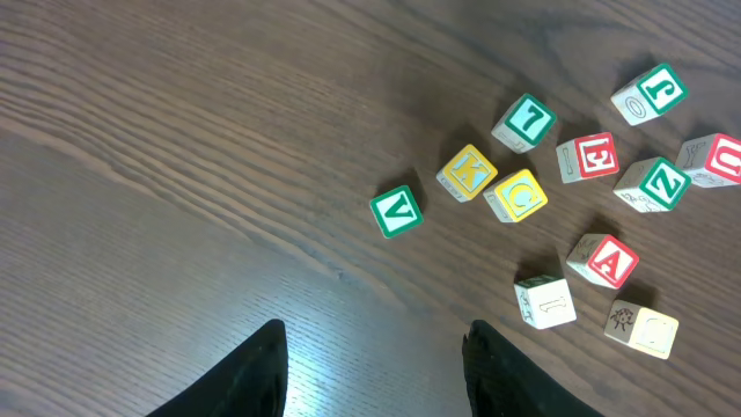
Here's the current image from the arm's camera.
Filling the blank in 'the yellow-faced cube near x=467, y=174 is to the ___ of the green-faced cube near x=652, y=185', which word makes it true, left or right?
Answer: left
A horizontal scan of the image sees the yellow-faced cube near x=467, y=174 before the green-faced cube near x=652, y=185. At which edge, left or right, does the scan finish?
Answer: right
